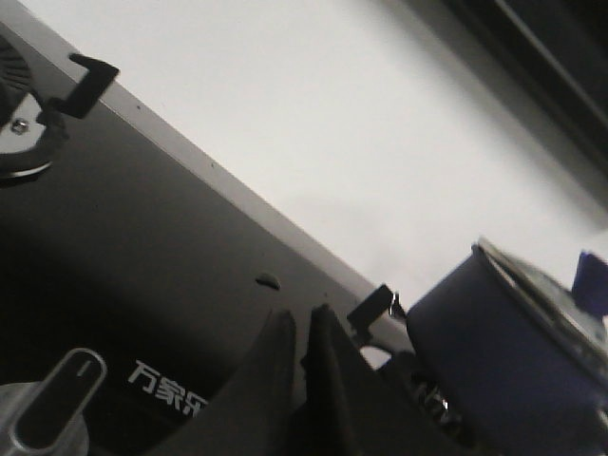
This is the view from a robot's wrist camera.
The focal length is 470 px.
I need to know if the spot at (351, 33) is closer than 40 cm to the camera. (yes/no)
no
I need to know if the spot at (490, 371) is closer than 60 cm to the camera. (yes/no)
yes
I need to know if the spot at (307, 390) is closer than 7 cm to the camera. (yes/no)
no
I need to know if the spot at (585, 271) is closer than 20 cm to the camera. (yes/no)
no
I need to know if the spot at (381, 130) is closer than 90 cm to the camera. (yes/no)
yes
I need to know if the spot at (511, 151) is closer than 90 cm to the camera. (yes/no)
yes
